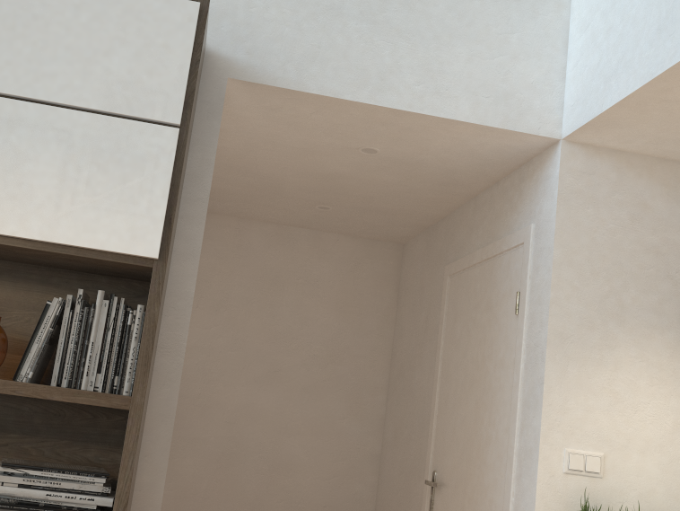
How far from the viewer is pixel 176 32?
2.30 metres

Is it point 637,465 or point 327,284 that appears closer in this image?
point 637,465

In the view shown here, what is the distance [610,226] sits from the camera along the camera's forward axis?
9.40 feet

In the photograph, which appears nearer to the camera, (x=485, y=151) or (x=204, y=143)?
(x=204, y=143)

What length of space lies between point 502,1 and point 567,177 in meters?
0.68

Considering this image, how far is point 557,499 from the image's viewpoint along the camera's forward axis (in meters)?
2.65

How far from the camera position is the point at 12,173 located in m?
2.13

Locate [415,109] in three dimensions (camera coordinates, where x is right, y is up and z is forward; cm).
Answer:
(26, 51, 279)

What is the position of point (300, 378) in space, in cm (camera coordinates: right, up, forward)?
(-22, -70, 455)

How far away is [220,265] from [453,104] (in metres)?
2.13

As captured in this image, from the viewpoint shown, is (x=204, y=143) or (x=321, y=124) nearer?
(x=204, y=143)

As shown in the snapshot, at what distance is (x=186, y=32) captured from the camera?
231 cm

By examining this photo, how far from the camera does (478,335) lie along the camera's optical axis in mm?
3362

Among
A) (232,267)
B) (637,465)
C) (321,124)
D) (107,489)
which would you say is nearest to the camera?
(107,489)

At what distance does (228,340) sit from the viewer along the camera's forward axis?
450 cm

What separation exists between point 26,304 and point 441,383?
6.56 feet

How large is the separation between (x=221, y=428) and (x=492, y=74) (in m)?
2.53

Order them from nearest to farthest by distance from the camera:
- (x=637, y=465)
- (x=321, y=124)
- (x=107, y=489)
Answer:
(x=107, y=489) → (x=637, y=465) → (x=321, y=124)

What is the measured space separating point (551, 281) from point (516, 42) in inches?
34.4

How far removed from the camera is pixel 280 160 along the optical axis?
349cm

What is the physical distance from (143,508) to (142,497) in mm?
32

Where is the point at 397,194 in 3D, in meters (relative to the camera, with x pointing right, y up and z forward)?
(0.27, 0.29, 3.79)

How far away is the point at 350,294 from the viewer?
15.4 feet
